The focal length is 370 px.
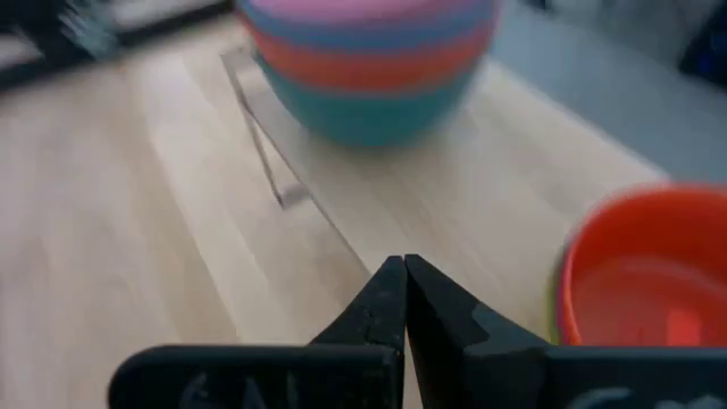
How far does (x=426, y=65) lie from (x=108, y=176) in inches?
16.83

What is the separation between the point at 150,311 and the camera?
0.34 meters

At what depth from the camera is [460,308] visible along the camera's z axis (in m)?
0.07

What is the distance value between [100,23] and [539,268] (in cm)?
72.7

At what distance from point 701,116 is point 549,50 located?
0.74 metres

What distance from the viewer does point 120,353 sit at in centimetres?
32.0

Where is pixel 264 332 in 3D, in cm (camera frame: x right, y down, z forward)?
(-9.0, 11.1, 32.6)

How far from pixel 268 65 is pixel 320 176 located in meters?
0.07

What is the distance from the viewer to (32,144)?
470 millimetres

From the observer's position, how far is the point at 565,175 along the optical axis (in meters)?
0.23

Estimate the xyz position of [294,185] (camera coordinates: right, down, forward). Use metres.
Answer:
(-0.080, -0.025, 0.418)

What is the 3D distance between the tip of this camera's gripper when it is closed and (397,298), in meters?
0.03

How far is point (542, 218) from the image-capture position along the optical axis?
8.32 inches

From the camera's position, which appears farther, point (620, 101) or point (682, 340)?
point (620, 101)

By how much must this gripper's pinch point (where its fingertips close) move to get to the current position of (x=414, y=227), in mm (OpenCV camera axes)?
(18, -7, 103)

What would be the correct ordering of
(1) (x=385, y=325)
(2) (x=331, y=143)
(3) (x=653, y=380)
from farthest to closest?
(2) (x=331, y=143) > (1) (x=385, y=325) > (3) (x=653, y=380)

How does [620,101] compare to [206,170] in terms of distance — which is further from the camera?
[620,101]

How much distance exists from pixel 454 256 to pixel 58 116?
57.8cm

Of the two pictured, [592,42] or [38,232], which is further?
[592,42]

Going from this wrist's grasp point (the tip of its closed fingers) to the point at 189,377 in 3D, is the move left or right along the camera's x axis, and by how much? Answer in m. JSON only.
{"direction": "left", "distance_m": 0.028}

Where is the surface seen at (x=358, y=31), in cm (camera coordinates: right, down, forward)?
(-0.3, -7.6, 15.7)

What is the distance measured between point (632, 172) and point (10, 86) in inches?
30.63

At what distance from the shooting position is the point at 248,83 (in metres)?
0.29

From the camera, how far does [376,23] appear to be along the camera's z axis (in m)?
0.15

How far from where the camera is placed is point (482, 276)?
0.19 m

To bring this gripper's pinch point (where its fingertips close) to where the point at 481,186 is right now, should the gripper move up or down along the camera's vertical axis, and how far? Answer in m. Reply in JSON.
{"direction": "up", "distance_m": 0.031}

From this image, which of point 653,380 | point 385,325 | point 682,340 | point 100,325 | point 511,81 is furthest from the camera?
point 100,325
